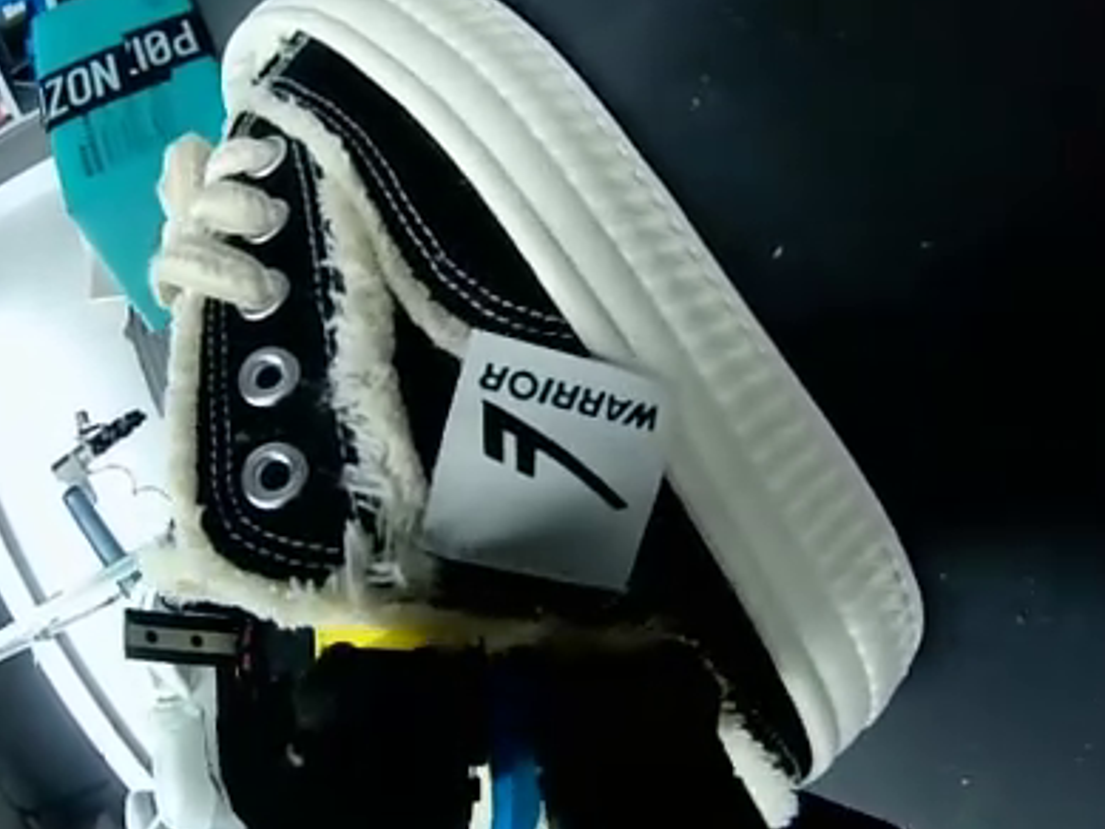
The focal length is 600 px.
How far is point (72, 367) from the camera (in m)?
2.27
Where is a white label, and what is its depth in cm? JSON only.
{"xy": [552, 441], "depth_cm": 9.4}
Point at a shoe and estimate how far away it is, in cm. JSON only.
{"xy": [418, 183], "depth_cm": 11.3}
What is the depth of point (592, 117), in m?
0.11
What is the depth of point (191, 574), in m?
0.09
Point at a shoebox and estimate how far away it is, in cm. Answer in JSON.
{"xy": [129, 72], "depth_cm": 36.4}
